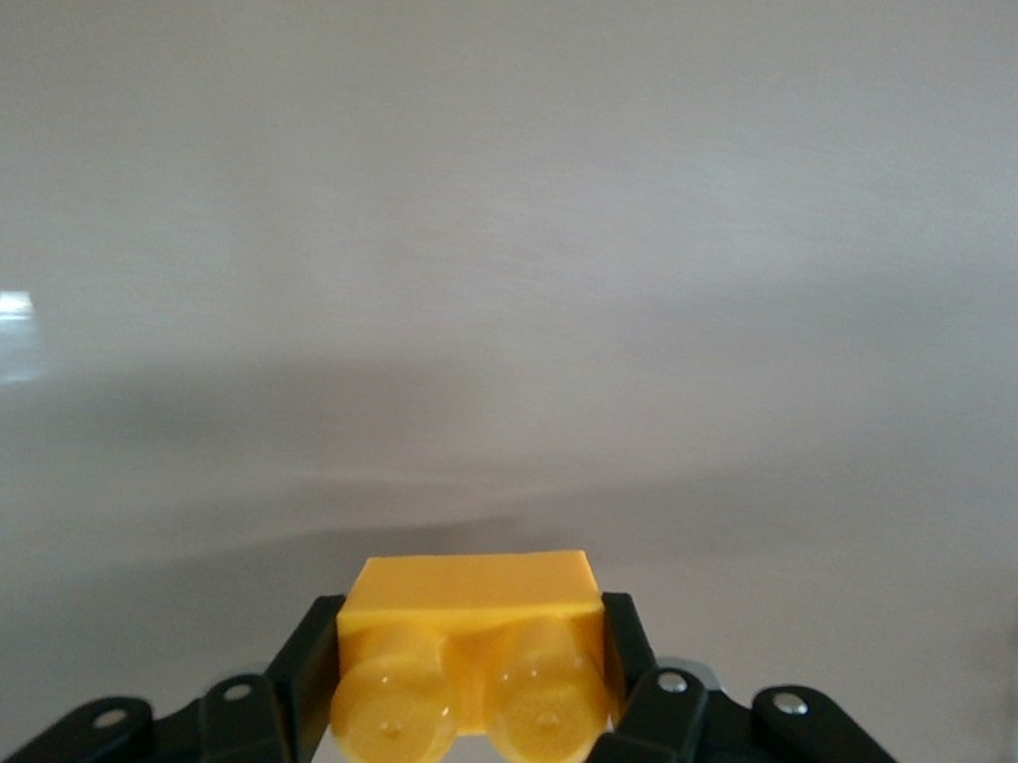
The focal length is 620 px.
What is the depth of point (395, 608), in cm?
14.3
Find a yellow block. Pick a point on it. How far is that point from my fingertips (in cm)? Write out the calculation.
Where the fingertips would meet: pixel (475, 621), depth ≈ 16.4 cm
Yellow block: pixel (457, 644), depth ≈ 13.8 cm
Forward = object depth - fingertip depth = 13.8 - 16.4 = -2.6 cm
Right of the fingertips ≈ -0.2 cm
Down from the fingertips ≈ -0.5 cm
Straight-line distance = sqrt(forward^2 + right^2 + down^2) = sqrt((-2.6)^2 + (-0.2)^2 + (-0.5)^2) = 2.7 cm
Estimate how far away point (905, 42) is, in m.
0.237
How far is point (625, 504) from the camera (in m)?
0.244
